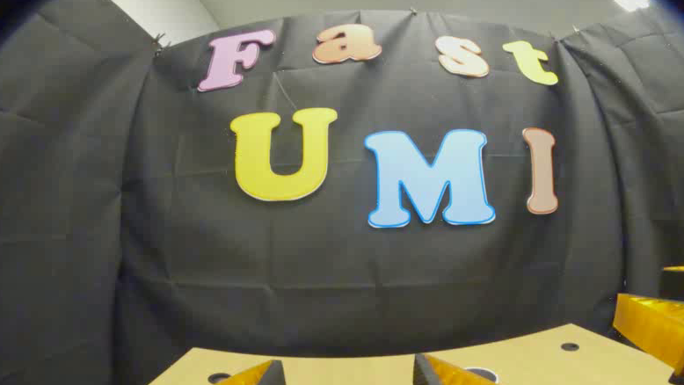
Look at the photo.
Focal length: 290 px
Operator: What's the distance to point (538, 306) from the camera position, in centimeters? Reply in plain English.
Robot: That's 66.0 centimetres.
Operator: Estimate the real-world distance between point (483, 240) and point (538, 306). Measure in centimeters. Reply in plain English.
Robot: Around 33.4 centimetres.
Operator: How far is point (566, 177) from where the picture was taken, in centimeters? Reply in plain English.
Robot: I'd say 71.4 centimetres.
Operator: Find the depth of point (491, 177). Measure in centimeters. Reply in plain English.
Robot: 74.0 centimetres or so.
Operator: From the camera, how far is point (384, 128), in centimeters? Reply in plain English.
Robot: The depth is 77.4 centimetres.
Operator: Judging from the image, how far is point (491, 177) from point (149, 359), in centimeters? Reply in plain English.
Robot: Around 128.6 centimetres, point to point.
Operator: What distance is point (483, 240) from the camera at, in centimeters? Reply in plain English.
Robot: 70.6 centimetres, roughly.
